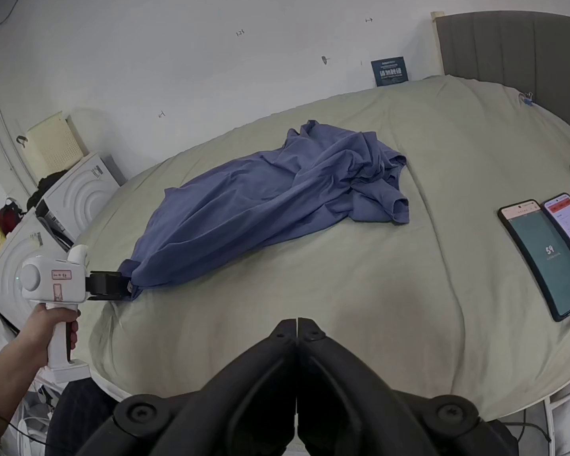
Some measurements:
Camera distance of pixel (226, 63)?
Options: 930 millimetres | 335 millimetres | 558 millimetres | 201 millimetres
930 millimetres
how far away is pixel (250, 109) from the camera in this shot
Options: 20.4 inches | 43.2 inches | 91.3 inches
43.2 inches
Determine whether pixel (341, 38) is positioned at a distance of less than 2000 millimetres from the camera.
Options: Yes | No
Yes
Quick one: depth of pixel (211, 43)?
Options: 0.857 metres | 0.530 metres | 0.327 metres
0.857 metres
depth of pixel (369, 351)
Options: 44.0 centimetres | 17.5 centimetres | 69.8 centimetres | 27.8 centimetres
17.5 centimetres
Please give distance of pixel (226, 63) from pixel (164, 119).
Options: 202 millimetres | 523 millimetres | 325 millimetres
523 millimetres
